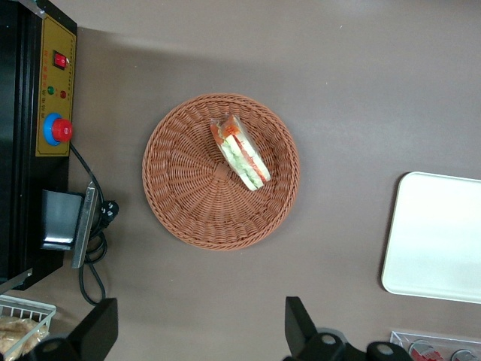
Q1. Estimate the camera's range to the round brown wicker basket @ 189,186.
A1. About 578 mm

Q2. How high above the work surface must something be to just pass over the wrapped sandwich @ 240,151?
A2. About 121 mm

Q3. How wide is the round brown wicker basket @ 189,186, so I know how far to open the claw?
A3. About 290 mm

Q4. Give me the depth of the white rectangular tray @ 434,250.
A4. About 615 mm

